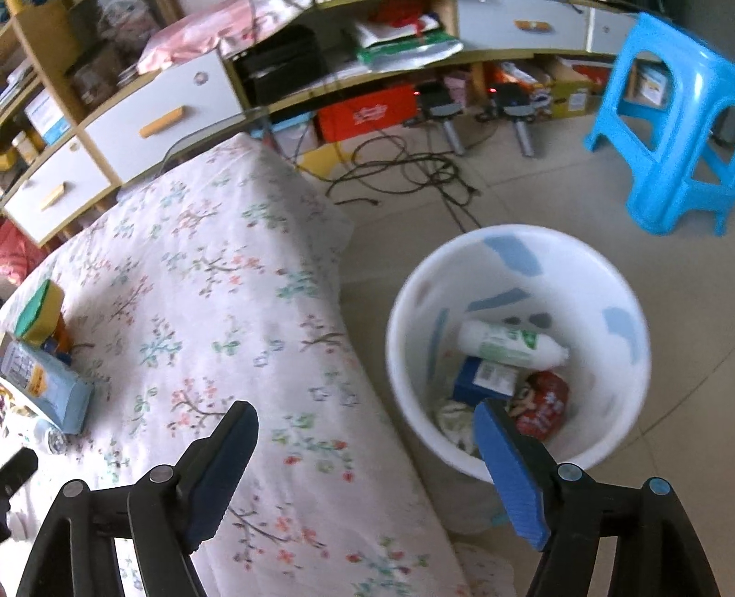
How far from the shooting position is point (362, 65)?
0.563m

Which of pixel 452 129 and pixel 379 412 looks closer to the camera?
pixel 379 412

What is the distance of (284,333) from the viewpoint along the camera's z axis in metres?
0.198

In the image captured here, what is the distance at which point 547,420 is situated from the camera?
0.801 feet

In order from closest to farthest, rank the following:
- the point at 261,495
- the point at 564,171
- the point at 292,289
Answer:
the point at 261,495, the point at 292,289, the point at 564,171

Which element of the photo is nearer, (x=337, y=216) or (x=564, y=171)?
(x=337, y=216)

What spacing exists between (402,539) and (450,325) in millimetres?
179

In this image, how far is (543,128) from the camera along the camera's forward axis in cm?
67.9

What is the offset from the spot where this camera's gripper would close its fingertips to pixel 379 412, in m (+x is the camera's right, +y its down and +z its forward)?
(0.007, 0.025, 0.055)

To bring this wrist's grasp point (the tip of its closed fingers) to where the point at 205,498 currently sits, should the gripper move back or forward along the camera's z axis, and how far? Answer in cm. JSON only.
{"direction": "back", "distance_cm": 6.5}

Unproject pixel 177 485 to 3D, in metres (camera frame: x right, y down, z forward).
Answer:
(-0.049, 0.046, 0.061)

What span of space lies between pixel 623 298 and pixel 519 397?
0.458ft

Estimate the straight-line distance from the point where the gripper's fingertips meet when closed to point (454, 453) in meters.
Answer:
0.074

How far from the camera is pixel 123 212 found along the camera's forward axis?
31.4 cm

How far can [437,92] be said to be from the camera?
62.7cm

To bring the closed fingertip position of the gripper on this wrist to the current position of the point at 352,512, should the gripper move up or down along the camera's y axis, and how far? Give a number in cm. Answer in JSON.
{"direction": "down", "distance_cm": 7.0}

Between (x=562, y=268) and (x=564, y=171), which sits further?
(x=564, y=171)

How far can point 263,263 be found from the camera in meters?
0.228

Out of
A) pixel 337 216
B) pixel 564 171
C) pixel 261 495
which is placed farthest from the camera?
pixel 564 171

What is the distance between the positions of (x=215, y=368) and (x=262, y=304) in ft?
0.183

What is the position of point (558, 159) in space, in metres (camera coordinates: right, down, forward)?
(0.481, -0.380, 0.615)

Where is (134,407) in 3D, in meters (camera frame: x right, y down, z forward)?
(-0.185, 0.078, 0.191)

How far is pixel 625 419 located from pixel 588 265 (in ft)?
0.388

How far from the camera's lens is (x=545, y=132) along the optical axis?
0.669 m

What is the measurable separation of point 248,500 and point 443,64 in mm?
886

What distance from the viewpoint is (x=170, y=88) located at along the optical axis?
43.8cm

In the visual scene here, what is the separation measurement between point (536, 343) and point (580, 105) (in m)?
0.887
